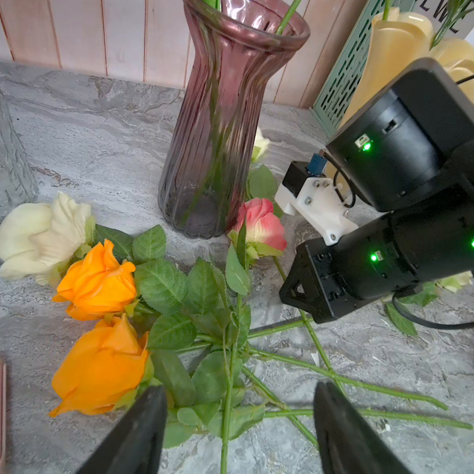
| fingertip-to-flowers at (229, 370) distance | 13 cm. |
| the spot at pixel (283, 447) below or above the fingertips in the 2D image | Below. |
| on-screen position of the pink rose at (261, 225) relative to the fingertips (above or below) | Above. |
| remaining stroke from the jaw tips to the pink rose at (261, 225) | 21 cm. |
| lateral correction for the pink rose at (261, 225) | Right. |
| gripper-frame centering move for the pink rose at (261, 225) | Right: 2 cm; down: 3 cm. |
